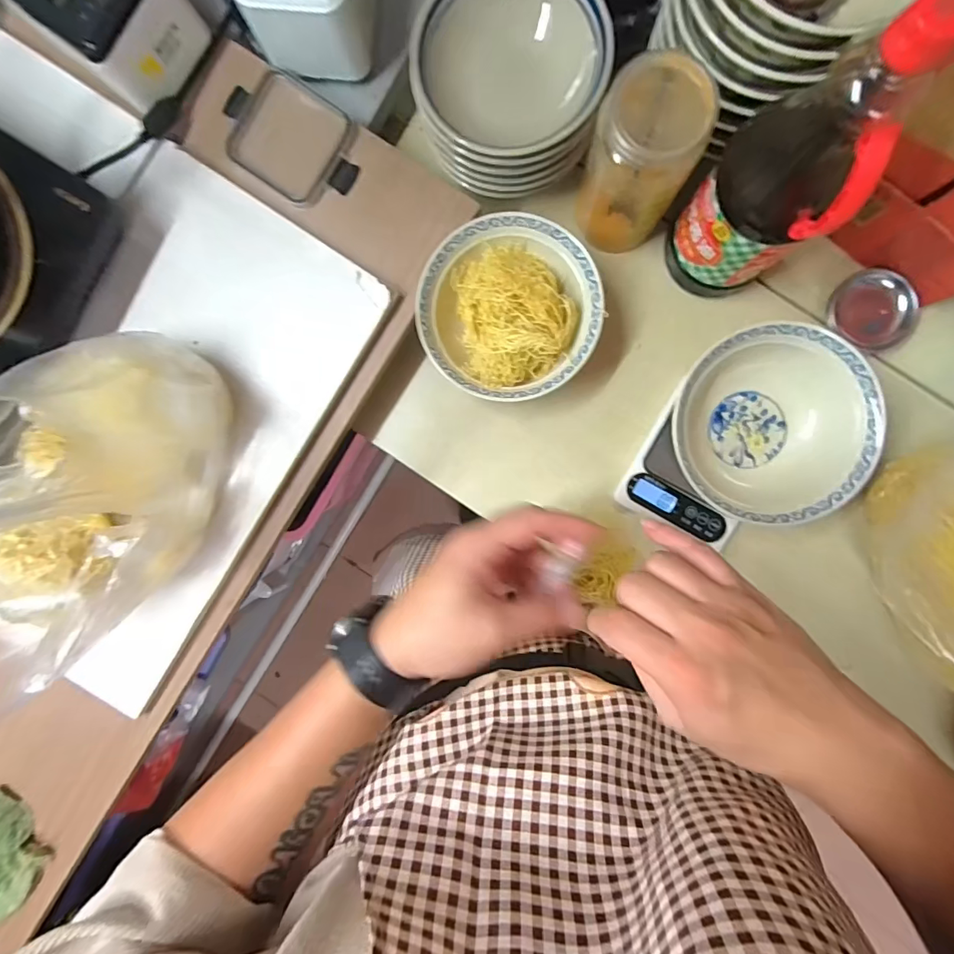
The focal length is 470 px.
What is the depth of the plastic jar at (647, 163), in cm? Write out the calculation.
Opposite edges: (689, 55), (593, 247)
Actual size ≈ 20.6 cm
Size in pixels = √((689 - 593)² + (247 - 55)²) = 215 px
Depth = focal length · actual size / size in pixels = 470 · 20.6 / 215 = 45.0 cm
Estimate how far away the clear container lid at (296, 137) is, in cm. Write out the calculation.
Opposite edges: (244, 104), (336, 169)
Actual size ≈ 11.6 cm
Size in pixels = √((336 - 244)² + (169 - 104)²) = 113 px
Depth = focal length · actual size / size in pixels = 470 · 11.6 / 113 = 48.2 cm
